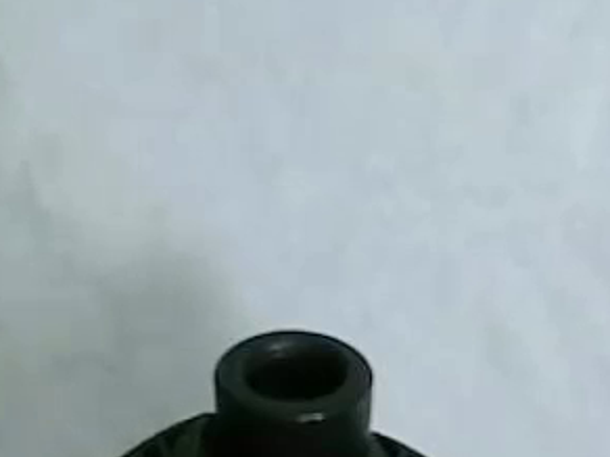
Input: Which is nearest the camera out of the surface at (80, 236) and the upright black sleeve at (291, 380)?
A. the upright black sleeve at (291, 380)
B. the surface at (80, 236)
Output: A
